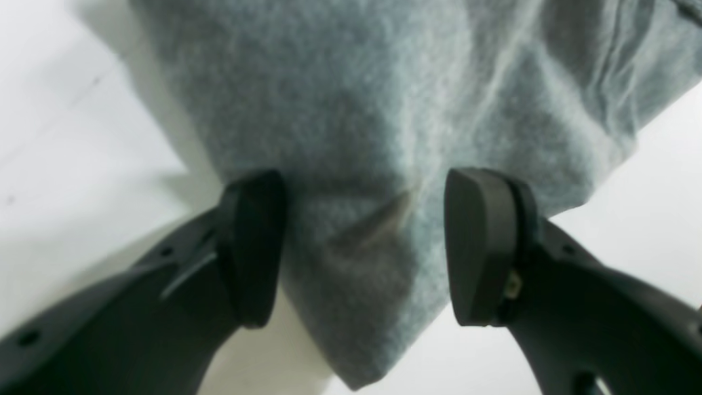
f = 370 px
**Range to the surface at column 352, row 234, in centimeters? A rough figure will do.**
Close to 11 centimeters.

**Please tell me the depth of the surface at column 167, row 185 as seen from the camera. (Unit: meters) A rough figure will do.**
Roughly 0.12 meters.

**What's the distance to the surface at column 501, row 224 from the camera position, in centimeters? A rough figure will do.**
It's about 8 centimeters away.

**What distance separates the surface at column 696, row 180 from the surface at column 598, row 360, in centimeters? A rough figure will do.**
Estimated: 22 centimeters.

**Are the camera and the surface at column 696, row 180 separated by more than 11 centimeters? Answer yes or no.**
Yes

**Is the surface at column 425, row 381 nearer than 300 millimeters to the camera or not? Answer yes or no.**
Yes

